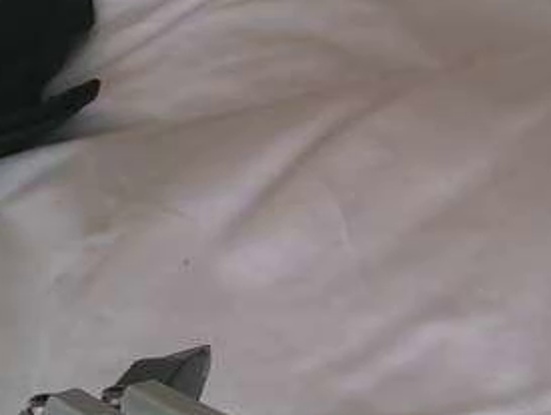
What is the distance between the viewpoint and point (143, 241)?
34.8 centimetres

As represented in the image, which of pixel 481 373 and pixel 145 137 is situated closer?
pixel 481 373

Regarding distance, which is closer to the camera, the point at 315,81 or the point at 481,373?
the point at 481,373

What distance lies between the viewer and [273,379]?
0.281 metres

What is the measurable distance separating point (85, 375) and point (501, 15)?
293mm

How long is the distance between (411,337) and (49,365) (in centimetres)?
13.9

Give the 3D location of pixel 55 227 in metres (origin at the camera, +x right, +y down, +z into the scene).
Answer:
(-0.100, 0.009, 0.372)

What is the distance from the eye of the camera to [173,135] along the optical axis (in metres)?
0.412

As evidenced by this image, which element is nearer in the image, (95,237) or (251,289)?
(251,289)

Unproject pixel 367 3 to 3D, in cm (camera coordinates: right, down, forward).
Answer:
(5.5, -12.2, 46.3)

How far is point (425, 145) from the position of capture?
340 millimetres

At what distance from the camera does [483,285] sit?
11.02 inches

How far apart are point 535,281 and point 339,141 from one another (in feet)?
0.394

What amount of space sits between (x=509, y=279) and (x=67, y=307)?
177 millimetres

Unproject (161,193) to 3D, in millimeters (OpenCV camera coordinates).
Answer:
(-52, -7, 369)

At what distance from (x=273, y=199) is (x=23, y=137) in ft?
0.518

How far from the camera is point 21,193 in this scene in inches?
15.66

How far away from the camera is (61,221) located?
37.3 centimetres

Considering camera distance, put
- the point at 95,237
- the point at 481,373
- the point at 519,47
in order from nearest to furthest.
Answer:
the point at 481,373, the point at 95,237, the point at 519,47

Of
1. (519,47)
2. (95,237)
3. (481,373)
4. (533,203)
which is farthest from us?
(519,47)

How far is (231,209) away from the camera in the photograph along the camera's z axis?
346 millimetres

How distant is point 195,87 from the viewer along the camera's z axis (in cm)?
44.6
